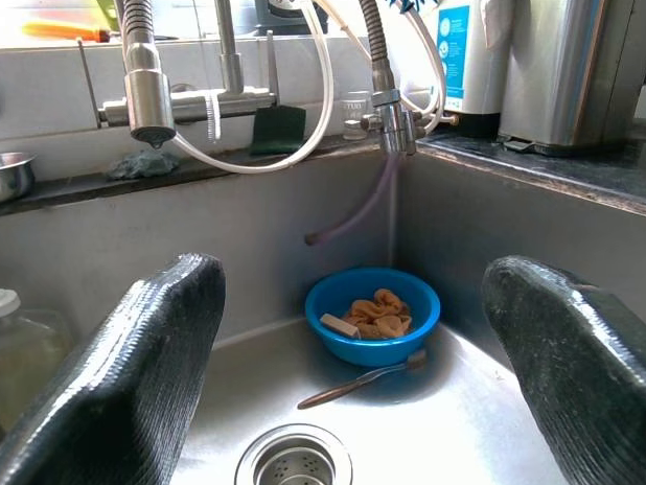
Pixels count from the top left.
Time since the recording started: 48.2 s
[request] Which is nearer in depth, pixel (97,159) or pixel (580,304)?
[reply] pixel (580,304)
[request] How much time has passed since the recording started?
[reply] 48.2 seconds
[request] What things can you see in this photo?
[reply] A metal sink with a drain, a blue bowl holding a tan cloth and a pale block, a long thin utensil, faucets, hoses, a clear container and some metal and white containers on the counter.
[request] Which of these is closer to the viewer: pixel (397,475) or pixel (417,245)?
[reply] pixel (397,475)
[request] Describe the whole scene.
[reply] Two dark, ribbed gripper fingers reach into a stainless steel sink. A blue bowl with a tan cloth and a pale block sits near the back corner, with a long thin utensil lying in front of it. Faucets and hoses hang above, and containers stand on the dark counter behind.
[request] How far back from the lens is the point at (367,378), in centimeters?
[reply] 47.9
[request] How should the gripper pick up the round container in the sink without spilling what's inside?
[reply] Grip it gently by the rim and keep it level as you lift.
